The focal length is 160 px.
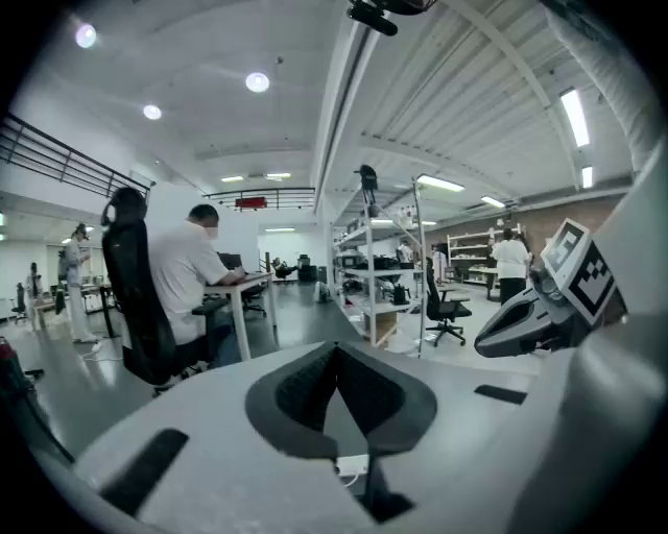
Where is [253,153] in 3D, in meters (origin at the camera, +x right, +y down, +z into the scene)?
(-3.777, -5.225, 6.009)

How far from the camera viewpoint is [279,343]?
1.59m

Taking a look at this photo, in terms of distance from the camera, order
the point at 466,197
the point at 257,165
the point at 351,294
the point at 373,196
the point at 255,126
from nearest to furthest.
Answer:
1. the point at 373,196
2. the point at 351,294
3. the point at 466,197
4. the point at 255,126
5. the point at 257,165

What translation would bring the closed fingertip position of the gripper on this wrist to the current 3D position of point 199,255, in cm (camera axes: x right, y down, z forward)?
(-71.9, -10.6, 57.9)

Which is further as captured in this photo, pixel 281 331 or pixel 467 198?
pixel 467 198

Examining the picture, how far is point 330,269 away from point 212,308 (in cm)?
271.5

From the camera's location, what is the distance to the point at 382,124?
1.65 metres

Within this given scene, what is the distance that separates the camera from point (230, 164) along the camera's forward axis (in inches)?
251.07

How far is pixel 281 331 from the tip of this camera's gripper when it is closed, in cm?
210.2

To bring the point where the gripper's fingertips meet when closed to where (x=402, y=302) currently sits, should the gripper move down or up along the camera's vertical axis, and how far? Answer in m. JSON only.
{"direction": "down", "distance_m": 0.352}

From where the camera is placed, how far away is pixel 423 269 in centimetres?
144.5

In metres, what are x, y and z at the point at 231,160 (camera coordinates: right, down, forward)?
(-5.054, -5.187, 6.105)

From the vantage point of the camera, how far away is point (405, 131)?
5.670 feet

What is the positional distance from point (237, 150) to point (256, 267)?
6.10 meters

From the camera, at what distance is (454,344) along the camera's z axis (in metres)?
1.65

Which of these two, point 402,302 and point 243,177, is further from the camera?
point 243,177

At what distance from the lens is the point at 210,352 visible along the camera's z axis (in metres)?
0.61

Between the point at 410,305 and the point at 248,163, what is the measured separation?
9238mm

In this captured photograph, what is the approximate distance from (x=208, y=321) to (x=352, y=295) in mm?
1832

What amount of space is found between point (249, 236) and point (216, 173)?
21.724 feet

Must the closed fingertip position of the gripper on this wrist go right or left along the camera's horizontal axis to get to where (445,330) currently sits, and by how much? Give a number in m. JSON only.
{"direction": "right", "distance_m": 1.541}

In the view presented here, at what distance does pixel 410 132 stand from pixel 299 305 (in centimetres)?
355.6

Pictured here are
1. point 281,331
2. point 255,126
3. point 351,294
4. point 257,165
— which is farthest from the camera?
point 257,165

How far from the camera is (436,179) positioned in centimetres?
239.0

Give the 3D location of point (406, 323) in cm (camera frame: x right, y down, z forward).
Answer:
(128.5, 104.5, 254.2)

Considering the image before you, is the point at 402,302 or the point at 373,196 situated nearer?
the point at 373,196

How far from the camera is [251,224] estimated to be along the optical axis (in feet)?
13.20
